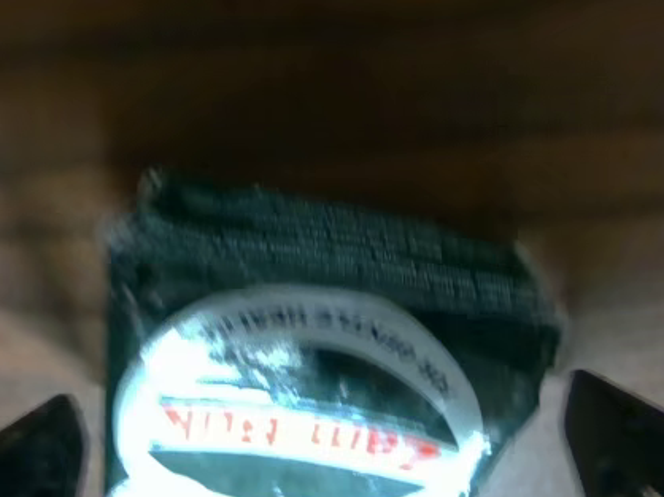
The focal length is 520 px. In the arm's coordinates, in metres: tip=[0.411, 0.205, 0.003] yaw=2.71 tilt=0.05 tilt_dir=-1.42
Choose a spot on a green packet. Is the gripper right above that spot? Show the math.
Green packet: at (334, 340)
Spot straight below the gripper: (308, 431)
Error right in the picture ≈ 0.004 m
Error up in the picture ≈ 0.027 m
Picture right, in the arm's axes = (cos(yaw), sin(yaw)) = (cos(2.71), sin(2.71)) = (-0.908, 0.418)
Picture up, in the arm's axes = (-sin(yaw), cos(yaw)) = (-0.418, -0.908)
Move = error right * picture right + error up * picture up = 0.004 * (-0.908, 0.418) + 0.027 * (-0.418, -0.908) = (-0.015, -0.023) m
Target = tip + move = (0.411, 0.205) + (-0.015, -0.023) = (0.396, 0.182) m
Length of the move = sqrt((-0.015)^2 + (-0.023)^2) = 0.027 m
Lined up (within 0.02 m)? 0.027 >= 0.02, so no
